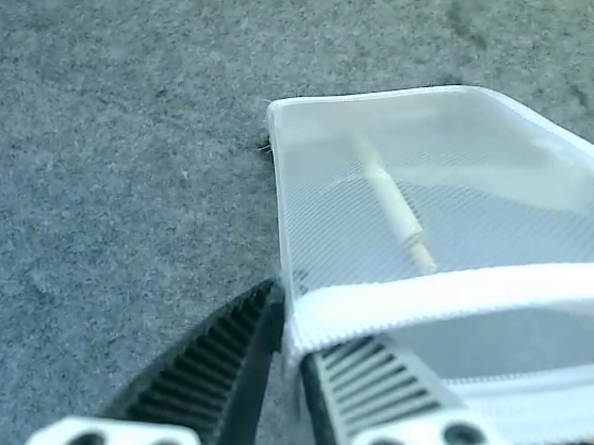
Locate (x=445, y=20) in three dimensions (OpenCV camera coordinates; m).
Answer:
(0.091, -0.123, 0.294)

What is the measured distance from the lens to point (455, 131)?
26.2cm

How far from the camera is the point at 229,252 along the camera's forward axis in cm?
26.9

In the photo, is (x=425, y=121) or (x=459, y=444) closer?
(x=459, y=444)

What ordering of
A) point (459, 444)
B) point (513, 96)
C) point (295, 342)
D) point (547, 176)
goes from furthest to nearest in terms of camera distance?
point (513, 96) → point (547, 176) → point (295, 342) → point (459, 444)

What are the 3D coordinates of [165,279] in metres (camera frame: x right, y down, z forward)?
(-0.073, 0.031, 0.268)

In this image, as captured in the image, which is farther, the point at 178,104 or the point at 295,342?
the point at 178,104

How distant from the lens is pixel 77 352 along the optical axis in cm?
26.2

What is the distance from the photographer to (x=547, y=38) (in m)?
0.286

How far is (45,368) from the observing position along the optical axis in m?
0.262

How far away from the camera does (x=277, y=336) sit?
120 millimetres

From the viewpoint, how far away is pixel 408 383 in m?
0.089

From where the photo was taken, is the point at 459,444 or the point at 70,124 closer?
the point at 459,444

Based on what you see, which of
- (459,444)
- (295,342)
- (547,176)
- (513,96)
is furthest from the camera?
(513,96)

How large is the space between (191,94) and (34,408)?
19.5 cm

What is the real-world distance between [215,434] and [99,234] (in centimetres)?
22.2

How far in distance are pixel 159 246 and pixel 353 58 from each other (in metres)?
0.161

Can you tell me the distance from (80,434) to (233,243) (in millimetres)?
196

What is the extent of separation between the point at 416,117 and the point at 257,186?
0.326ft

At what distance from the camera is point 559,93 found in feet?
0.907

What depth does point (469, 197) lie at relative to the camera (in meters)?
0.235

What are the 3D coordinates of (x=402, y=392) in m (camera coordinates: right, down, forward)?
(0.019, 0.030, 0.087)

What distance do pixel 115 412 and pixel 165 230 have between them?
199 mm
